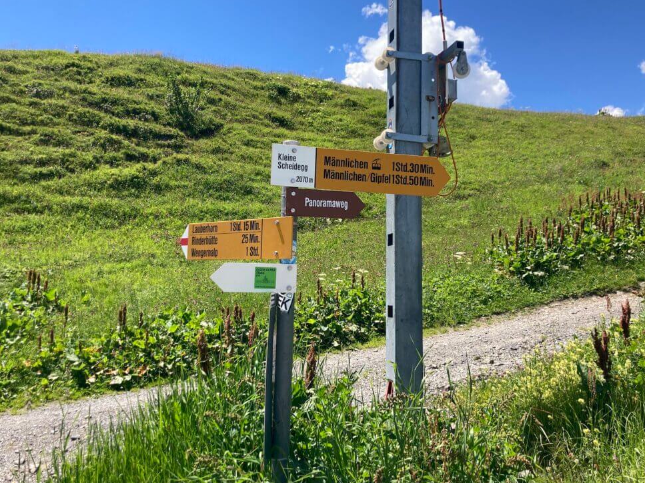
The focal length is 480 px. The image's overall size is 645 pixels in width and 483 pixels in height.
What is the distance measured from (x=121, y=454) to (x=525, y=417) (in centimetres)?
245

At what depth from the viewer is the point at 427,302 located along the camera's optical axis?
8.58 metres

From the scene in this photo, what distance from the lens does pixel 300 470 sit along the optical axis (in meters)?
2.71

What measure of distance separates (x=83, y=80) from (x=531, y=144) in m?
24.9

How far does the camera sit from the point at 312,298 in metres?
8.27

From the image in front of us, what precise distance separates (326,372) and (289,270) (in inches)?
127

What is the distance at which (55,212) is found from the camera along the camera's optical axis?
15501 mm

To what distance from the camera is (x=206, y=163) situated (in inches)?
821

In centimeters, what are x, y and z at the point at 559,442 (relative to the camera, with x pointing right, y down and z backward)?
(162, 136, -335)

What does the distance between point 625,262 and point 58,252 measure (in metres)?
13.2

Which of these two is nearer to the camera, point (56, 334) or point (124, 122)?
point (56, 334)

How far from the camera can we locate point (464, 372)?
5775 millimetres

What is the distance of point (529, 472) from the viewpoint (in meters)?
2.99

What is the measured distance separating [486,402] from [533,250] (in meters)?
6.60

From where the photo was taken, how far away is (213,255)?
3232mm

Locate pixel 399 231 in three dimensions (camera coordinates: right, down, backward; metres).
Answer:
(0.66, -0.09, -4.13)

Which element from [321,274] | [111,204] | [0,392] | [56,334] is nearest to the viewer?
[0,392]

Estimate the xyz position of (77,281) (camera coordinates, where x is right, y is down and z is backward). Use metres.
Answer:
(-5.31, 0.86, -10.37)

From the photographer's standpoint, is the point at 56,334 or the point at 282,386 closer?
the point at 282,386

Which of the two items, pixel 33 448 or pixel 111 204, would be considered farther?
pixel 111 204

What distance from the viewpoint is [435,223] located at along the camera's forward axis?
53.5 ft

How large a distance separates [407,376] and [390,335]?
1.25ft

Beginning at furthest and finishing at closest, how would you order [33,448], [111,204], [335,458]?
[111,204], [33,448], [335,458]
